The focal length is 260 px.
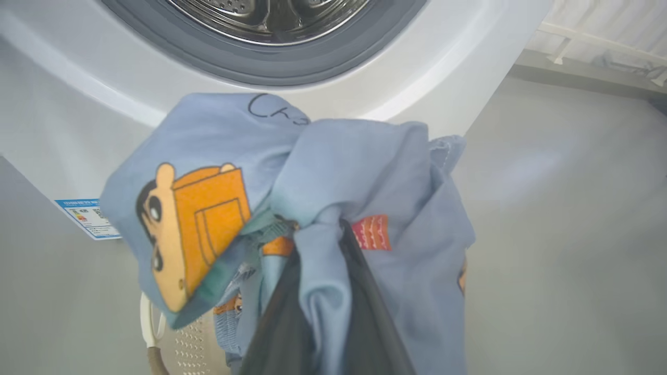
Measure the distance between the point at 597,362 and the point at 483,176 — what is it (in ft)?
1.490

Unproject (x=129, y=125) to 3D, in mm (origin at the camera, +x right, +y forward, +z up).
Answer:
(-208, 261, 58)

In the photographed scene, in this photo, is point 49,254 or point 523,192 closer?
point 49,254

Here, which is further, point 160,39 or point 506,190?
point 506,190

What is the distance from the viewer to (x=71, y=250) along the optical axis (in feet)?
1.324

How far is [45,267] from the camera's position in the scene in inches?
15.00

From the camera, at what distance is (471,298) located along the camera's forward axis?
0.479 metres

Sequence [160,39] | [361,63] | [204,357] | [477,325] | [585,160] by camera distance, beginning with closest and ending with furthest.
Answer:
[160,39], [361,63], [204,357], [477,325], [585,160]

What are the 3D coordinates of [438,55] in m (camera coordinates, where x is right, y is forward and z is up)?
(0.122, 0.291, 0.145)

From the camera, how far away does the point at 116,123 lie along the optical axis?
0.255 meters

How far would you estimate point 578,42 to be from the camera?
1.267 m

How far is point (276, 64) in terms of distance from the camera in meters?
0.278

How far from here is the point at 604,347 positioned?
462 millimetres

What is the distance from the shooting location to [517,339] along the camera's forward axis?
445 mm

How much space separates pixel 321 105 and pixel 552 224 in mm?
703

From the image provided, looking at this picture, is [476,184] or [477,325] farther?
[476,184]

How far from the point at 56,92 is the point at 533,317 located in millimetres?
764

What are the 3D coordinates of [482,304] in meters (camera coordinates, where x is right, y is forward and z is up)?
(0.283, 0.475, -0.229)

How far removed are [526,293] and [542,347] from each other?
97 mm

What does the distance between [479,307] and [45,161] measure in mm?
676

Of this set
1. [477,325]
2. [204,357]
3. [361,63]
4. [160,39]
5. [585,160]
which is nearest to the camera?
[160,39]

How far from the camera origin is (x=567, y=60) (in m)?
1.313

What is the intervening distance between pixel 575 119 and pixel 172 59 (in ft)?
4.980
